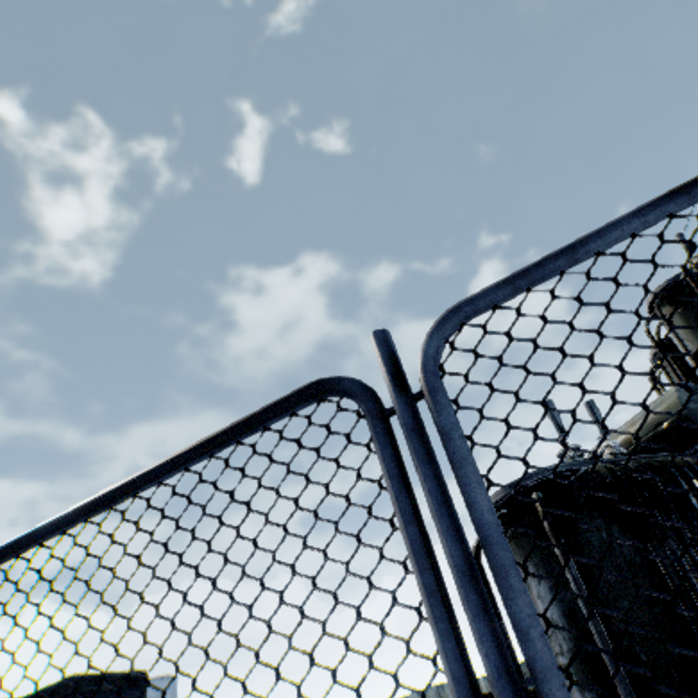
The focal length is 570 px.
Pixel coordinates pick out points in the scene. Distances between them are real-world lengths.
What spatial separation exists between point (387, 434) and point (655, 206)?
980 millimetres

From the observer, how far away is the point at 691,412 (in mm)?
6790

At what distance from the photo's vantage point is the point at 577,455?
6.36 m

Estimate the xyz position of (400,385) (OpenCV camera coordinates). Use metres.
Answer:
(0.16, 0.11, 1.68)

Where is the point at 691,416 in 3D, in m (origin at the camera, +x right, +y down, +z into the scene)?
(4.32, 0.85, 6.74)

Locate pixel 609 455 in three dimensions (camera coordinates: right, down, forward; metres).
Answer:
(3.22, 1.32, 6.68)

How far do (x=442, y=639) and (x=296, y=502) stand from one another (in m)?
0.60

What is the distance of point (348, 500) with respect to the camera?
1630 millimetres

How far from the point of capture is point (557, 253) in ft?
5.29

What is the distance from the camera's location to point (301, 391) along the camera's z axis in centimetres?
185

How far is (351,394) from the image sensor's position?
5.76 ft

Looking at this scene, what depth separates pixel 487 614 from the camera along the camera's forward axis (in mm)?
1291

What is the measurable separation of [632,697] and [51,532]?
14.6ft

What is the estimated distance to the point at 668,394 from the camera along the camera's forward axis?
699 centimetres

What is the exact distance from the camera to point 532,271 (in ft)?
5.33
